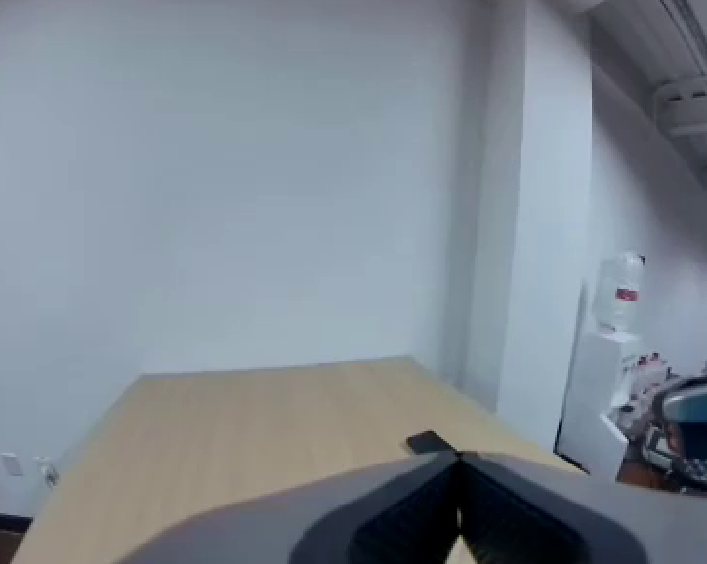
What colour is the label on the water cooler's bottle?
Red

If I'm looking through this camera, how far away is the black slab at <428, 443>?
22 inches

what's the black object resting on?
A light wood-toned tabletop

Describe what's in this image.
A gripper is over a light wood table with a small black flat object on it, against a white wall, with a water cooler off to the right.

